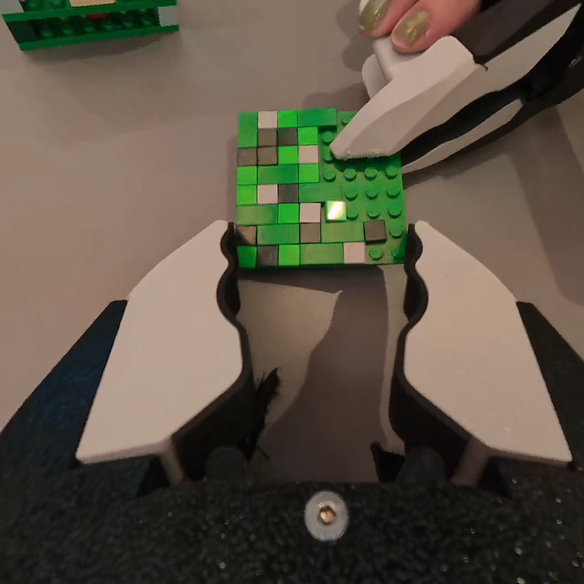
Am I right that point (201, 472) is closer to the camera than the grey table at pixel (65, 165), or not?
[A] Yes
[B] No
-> [A] Yes
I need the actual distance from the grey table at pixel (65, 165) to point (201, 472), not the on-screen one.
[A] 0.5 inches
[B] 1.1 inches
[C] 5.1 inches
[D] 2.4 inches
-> [C] 5.1 inches
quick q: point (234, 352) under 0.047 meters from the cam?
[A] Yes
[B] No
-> [B] No
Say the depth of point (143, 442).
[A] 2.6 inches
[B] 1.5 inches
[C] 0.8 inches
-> [A] 2.6 inches
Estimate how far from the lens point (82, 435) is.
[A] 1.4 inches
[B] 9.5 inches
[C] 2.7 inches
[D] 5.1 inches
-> [C] 2.7 inches
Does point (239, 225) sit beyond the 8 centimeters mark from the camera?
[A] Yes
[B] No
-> [A] Yes
